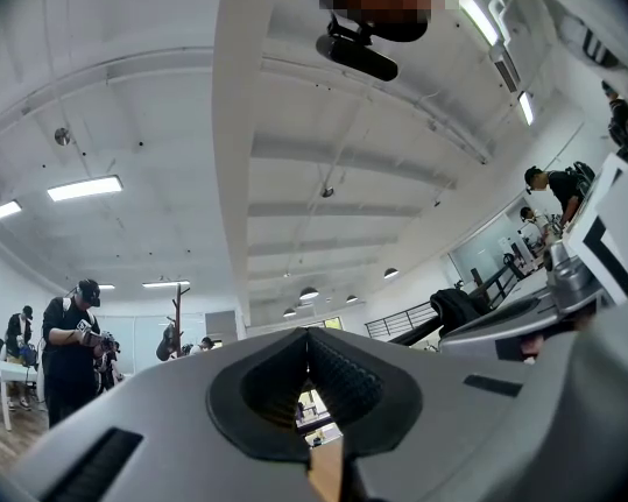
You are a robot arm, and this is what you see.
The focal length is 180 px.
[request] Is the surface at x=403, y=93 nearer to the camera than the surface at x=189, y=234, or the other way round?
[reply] The surface at x=403, y=93
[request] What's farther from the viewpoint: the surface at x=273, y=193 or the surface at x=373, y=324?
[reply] The surface at x=373, y=324
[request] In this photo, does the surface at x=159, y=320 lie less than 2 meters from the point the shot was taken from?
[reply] No
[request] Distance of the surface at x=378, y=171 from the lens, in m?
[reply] About 3.23 meters
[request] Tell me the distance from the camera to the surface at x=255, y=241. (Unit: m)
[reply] About 4.45 meters
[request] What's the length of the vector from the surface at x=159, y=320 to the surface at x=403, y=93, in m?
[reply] About 7.69 meters
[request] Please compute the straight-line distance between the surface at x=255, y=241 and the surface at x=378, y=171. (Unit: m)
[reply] About 3.34 meters
